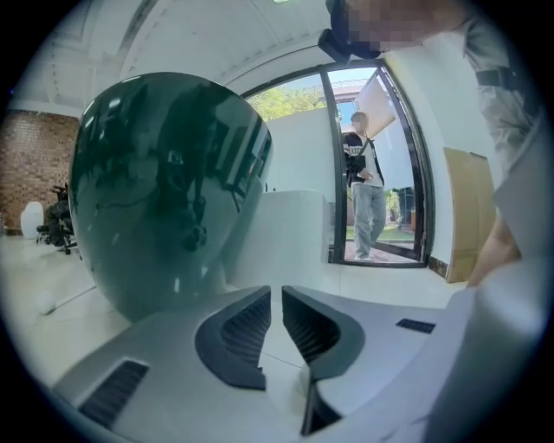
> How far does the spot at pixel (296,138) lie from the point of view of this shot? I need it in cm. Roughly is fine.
About 184cm
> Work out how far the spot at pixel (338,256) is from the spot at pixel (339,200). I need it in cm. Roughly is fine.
About 73cm
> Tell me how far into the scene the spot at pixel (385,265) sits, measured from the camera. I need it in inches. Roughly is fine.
About 49in
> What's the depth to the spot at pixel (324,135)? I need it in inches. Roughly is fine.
About 66in
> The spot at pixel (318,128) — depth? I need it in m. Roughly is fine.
About 1.70m
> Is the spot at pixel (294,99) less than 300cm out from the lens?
Yes
